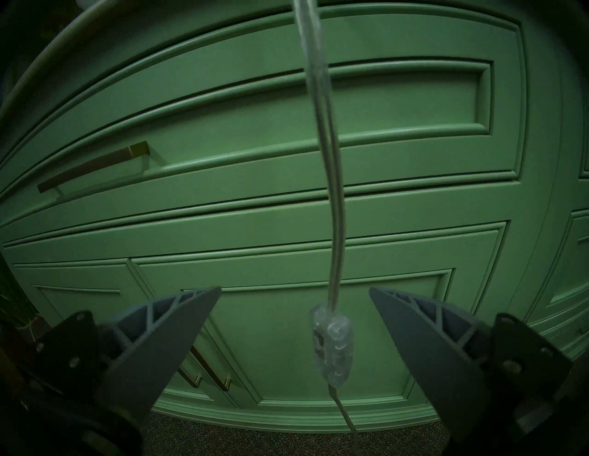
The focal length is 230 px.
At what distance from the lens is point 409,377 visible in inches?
13.23

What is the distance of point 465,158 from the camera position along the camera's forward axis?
15.7cm

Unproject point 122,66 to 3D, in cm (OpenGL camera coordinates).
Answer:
(-13.6, 12.8, -14.1)

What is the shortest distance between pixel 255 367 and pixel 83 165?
1.196 feet

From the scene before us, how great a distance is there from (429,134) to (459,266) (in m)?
0.140

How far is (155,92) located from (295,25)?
0.368 feet

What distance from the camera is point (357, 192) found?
7.12 inches

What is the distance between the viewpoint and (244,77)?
0.469ft

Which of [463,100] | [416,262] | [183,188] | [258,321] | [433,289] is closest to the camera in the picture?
[463,100]

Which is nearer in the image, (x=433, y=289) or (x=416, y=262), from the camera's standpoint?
(x=416, y=262)

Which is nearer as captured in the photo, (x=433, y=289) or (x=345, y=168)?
(x=345, y=168)

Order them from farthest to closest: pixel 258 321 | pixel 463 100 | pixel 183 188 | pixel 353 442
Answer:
pixel 353 442
pixel 258 321
pixel 183 188
pixel 463 100

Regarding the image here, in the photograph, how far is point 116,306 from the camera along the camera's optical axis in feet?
0.968

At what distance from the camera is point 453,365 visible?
2.24 inches

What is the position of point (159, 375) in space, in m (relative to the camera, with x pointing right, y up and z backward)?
(-0.046, -0.051, -0.067)

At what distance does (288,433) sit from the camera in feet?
1.576

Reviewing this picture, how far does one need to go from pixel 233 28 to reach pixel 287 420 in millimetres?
654

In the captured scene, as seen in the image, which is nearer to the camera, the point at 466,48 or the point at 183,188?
the point at 466,48

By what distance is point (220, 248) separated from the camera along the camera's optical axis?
22.0 cm

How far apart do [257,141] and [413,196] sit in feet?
0.436

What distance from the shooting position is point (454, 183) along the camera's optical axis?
173mm

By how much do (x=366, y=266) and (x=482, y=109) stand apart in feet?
0.543

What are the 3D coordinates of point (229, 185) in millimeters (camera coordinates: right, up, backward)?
(-54, 36, -185)
